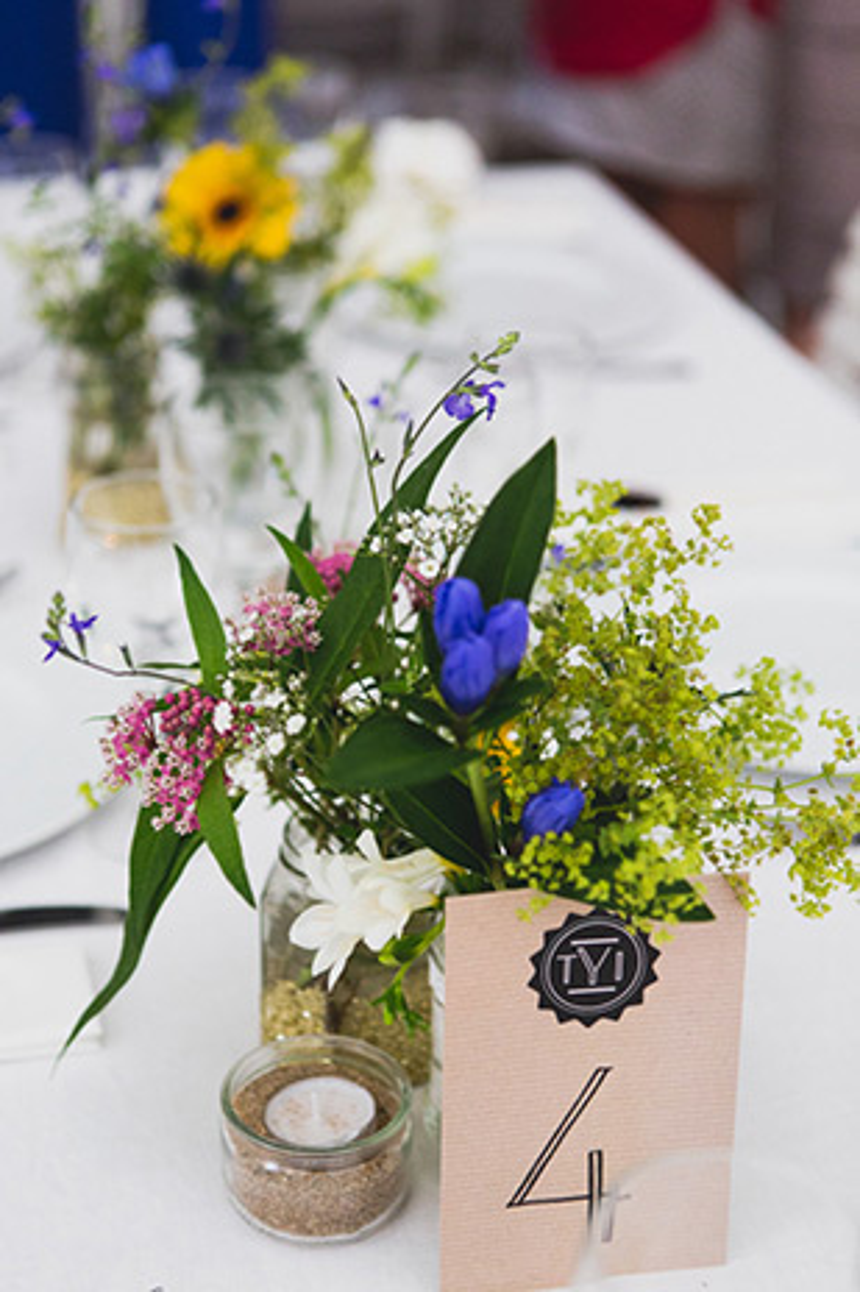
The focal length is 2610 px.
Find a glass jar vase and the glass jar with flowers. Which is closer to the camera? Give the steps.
Glass jar vase: pixel (313, 992), depth ≈ 95.6 cm
Glass jar with flowers: pixel (207, 288), depth ≈ 150.2 cm
Compare the depths: 95.6 < 150.2
Closer to the camera: glass jar vase
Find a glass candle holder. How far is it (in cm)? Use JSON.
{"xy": [315, 1137], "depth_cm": 91.3}
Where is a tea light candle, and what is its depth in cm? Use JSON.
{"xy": [321, 1112], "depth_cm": 92.0}
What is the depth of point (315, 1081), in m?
0.932
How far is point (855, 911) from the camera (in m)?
1.107
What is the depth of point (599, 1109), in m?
0.885
